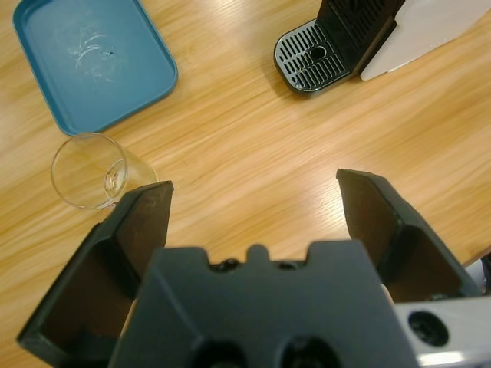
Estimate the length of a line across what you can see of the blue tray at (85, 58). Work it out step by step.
Real size: about 17.1 cm
Edge pixels: (35, 78), (151, 23)
Size in the image = sqrt((151 - 35)^2 + (78 - 23)^2) = 128 px
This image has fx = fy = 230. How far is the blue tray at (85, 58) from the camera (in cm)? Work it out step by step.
Depth = focal length * real size / size in the image = 230 * 17.1 / 128 = 30.7 cm
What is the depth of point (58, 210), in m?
0.287
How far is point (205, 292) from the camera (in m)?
0.048
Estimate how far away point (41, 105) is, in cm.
29.7
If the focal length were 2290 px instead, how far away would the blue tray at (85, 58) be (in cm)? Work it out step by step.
Depth = focal length * real size / size in the image = 2290 * 17.1 / 128 = 305.9 cm
